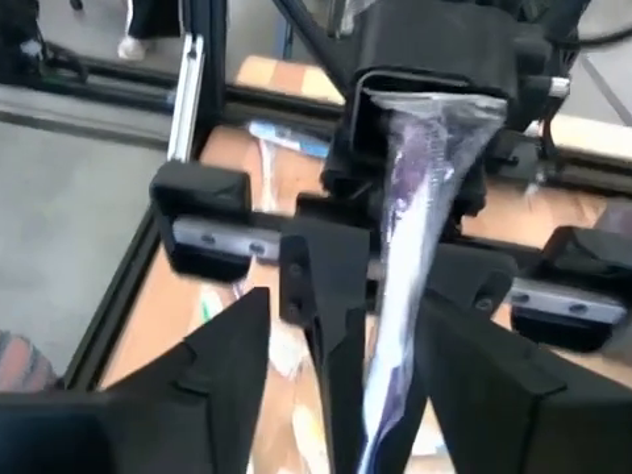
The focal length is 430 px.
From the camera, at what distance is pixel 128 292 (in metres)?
0.364

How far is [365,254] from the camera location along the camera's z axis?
0.140 m

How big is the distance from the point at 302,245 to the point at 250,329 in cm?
6.6

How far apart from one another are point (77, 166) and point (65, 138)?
0.185 m

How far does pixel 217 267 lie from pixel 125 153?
1.647 meters

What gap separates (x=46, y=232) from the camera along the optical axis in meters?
1.354

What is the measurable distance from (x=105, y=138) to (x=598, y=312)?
1837 mm

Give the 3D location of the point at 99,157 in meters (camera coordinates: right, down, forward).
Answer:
(-0.828, -0.304, 1.609)

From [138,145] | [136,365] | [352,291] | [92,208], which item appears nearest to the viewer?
[352,291]

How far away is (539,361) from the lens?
7.1 centimetres

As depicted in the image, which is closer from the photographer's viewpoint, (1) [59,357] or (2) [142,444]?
(2) [142,444]

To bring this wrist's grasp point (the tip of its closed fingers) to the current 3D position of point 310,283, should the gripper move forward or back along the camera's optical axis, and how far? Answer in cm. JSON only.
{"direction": "forward", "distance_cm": 4.7}

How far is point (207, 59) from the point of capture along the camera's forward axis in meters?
0.467

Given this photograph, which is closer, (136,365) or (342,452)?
(342,452)

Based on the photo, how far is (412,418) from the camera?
0.118 metres

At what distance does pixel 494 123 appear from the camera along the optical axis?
13.4 centimetres

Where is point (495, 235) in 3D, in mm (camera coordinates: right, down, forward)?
(201, -2, 485)

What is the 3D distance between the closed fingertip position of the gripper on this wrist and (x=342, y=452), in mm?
39

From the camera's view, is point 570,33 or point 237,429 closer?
point 237,429

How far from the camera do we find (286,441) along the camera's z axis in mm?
307

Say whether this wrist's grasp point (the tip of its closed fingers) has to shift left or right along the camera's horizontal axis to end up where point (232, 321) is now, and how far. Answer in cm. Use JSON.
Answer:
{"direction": "left", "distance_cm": 2.4}

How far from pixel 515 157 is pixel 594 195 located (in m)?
0.124

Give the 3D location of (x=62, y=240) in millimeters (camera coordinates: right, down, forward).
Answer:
(-811, 10, 1343)

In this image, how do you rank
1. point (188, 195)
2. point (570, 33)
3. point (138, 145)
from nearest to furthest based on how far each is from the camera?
point (188, 195) < point (570, 33) < point (138, 145)

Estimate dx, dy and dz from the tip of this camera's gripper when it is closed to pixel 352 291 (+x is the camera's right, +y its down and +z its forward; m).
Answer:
(0.004, -0.001, 0.027)

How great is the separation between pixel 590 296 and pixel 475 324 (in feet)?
0.333

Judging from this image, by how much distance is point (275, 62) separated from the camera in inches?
25.73
